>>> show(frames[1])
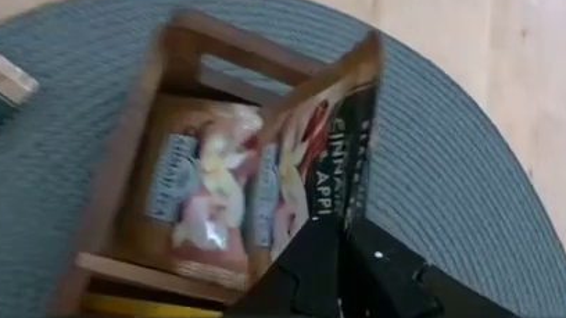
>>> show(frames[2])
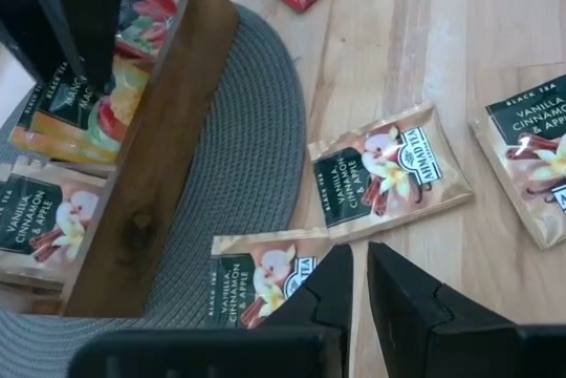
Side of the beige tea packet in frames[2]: right.
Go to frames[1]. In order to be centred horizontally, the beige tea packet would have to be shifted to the right.
